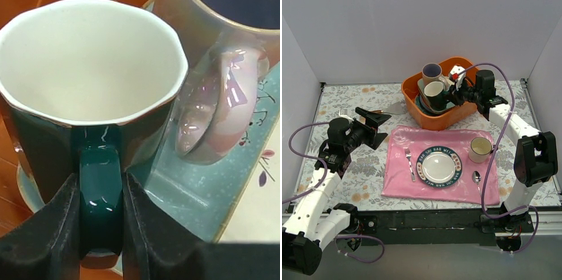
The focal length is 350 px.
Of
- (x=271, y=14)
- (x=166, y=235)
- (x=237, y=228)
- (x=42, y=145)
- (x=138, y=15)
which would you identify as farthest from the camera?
(x=237, y=228)

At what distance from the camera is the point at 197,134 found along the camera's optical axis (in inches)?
9.26

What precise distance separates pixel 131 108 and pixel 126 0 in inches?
7.39

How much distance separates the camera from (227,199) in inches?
9.44

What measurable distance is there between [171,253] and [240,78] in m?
0.121

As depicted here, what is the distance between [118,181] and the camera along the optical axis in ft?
0.401

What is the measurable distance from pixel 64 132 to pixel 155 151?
0.051 meters

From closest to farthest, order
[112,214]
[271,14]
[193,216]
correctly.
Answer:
[112,214], [271,14], [193,216]

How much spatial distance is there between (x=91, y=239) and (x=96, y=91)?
90 mm

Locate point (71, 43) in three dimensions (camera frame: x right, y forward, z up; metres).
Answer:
(-0.035, 0.174, 0.048)

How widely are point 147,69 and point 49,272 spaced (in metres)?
0.127

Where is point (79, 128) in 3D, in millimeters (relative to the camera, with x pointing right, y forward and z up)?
(-22, 124, 4)

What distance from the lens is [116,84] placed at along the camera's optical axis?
0.183 metres

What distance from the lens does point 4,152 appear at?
1.047 ft

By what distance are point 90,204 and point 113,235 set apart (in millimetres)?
14

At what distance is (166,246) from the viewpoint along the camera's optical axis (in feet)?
0.250

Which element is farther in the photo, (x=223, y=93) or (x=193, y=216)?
(x=193, y=216)

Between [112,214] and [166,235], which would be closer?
[166,235]

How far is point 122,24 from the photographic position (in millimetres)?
170

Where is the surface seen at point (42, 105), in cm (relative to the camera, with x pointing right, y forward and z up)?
(-4.8, 17.1, 1.7)

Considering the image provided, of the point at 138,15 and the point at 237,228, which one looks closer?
the point at 138,15

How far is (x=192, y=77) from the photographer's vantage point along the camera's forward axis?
0.210 m

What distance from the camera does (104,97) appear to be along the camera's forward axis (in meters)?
0.187
